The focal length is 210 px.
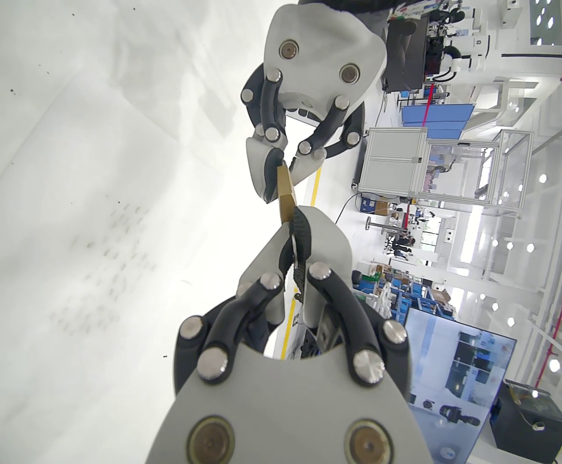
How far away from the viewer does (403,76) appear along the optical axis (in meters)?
3.201

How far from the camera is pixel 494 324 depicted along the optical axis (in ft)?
17.719

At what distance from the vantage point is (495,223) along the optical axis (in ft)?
17.970

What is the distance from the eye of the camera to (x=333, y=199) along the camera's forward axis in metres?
2.598

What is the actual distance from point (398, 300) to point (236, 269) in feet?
16.738

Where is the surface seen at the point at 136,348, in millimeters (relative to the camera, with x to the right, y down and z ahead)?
(-197, 170, 264)

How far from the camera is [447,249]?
19.494 ft

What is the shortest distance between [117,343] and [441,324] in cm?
231.6

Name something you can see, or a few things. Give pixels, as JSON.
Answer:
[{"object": "lock", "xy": [286, 195]}, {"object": "key", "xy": [294, 246]}]

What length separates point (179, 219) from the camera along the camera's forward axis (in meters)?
0.280

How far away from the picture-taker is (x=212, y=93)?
0.282m

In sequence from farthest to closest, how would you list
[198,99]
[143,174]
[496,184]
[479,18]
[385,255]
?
1. [385,255]
2. [479,18]
3. [496,184]
4. [198,99]
5. [143,174]

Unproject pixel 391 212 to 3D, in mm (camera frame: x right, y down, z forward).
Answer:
(1972, -195, 3709)

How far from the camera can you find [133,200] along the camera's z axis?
23.0 cm

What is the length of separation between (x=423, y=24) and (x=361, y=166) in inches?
86.58

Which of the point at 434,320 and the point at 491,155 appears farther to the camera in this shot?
the point at 491,155

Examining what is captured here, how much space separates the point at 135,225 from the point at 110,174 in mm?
62

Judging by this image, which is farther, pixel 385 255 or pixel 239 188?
pixel 385 255
